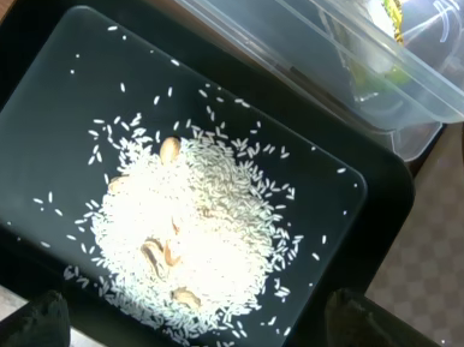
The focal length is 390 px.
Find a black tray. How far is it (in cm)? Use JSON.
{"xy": [4, 151], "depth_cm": 26.1}
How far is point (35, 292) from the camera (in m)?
0.240
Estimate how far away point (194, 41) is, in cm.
25.3
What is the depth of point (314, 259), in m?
0.273
